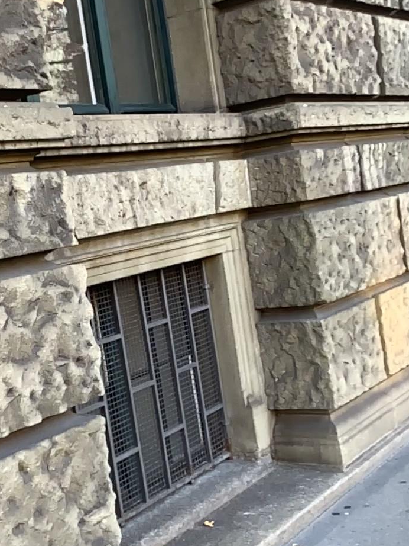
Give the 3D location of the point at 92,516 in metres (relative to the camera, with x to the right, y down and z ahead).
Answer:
(-0.36, 0.79, 3.05)

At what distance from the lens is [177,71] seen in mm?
4574

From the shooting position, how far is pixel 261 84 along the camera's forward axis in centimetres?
447

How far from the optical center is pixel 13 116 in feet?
9.29

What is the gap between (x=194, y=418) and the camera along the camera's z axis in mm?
4479

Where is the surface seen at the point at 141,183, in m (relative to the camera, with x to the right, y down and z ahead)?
(-0.26, -0.37, 3.91)

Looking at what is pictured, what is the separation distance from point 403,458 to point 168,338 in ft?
4.66

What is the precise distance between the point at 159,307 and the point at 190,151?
2.32 feet

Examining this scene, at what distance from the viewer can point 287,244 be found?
4637mm

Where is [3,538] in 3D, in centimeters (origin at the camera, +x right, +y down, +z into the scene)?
(-58, 76, 271)

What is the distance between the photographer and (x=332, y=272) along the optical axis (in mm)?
4704

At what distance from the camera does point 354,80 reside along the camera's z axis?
16.3 feet

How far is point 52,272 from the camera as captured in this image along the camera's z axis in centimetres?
295

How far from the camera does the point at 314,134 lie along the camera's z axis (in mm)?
4731
